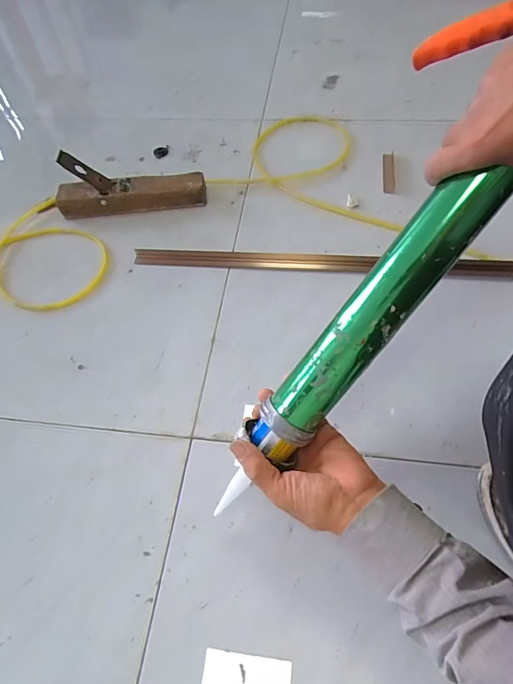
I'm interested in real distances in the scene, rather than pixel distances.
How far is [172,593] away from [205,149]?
2.641ft

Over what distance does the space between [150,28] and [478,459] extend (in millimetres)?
1710

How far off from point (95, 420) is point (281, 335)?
0.962ft

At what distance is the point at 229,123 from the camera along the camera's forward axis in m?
0.916

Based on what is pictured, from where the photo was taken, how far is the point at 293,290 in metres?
0.695

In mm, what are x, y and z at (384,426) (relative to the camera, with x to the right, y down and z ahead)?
(170, 113, 559)

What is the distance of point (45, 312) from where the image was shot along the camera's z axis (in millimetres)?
680

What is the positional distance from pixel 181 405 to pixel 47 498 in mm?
199

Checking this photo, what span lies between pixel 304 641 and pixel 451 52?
58.9 cm

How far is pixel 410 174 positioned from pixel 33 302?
2.419ft

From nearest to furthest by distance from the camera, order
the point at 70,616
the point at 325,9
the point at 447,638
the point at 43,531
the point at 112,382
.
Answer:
the point at 447,638 < the point at 70,616 < the point at 43,531 < the point at 112,382 < the point at 325,9

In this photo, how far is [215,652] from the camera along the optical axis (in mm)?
435

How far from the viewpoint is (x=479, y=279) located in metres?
0.674

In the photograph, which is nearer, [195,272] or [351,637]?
[351,637]

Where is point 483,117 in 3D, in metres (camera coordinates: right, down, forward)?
(0.161, -0.160, 0.299)

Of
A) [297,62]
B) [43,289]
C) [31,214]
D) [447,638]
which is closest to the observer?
[447,638]

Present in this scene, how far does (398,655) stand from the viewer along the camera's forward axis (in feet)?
1.395

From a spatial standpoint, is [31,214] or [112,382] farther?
[31,214]

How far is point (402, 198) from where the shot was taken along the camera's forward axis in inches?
31.65

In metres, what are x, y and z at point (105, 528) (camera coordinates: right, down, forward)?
(-0.183, 0.225, 0.508)

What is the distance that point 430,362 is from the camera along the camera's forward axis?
1.997 feet

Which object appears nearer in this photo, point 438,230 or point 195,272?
point 438,230

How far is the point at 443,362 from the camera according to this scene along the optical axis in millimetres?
609
